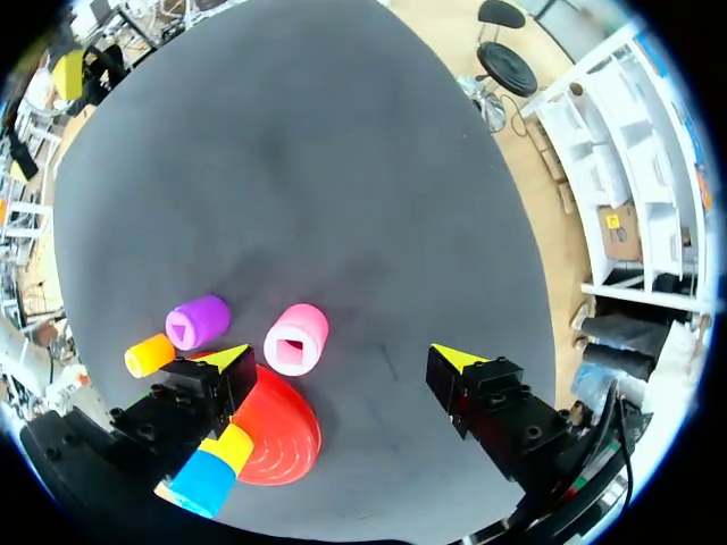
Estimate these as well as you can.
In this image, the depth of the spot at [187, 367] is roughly 6 cm.
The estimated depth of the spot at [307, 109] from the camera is 18 cm.
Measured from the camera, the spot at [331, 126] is 18 cm away.
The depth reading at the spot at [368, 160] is 18 cm.
